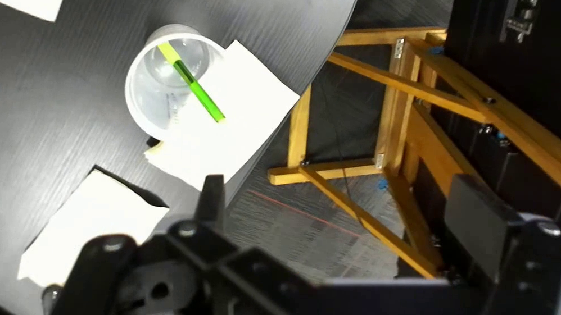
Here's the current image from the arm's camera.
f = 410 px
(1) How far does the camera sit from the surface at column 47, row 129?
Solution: 17 inches
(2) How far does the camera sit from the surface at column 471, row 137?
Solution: 43 inches
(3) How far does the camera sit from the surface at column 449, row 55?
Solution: 48 inches
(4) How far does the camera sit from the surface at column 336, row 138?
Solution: 64 inches
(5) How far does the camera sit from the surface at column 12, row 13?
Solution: 14 inches
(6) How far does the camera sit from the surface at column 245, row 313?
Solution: 4 inches
